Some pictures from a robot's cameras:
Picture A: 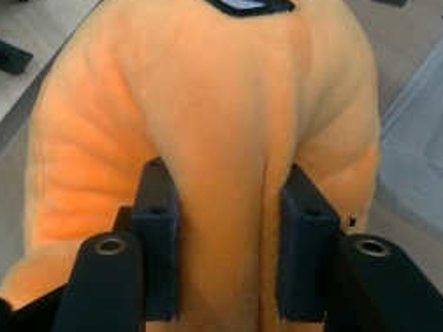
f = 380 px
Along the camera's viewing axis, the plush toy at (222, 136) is 87mm out.
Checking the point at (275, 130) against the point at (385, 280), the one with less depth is the point at (385, 280).
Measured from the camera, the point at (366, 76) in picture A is 113mm away.
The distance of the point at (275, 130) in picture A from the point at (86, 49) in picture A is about 53mm.
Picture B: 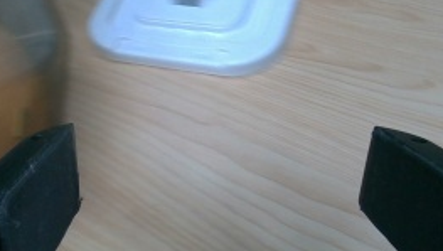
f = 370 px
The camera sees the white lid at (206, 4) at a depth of 310mm.
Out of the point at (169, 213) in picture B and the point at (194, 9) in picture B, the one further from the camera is the point at (194, 9) in picture B.
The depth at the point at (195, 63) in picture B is 280mm.
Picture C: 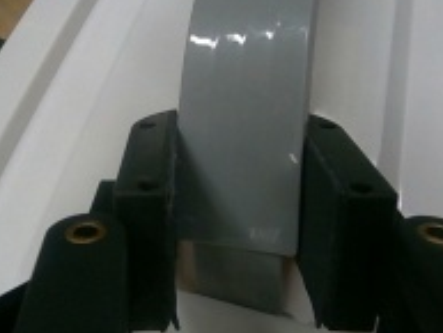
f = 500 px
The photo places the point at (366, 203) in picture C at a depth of 74mm.
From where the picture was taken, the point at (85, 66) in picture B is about 297mm away.
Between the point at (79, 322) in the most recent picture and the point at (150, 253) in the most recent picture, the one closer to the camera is the point at (79, 322) in the most recent picture.
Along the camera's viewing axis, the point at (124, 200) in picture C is 72mm out.
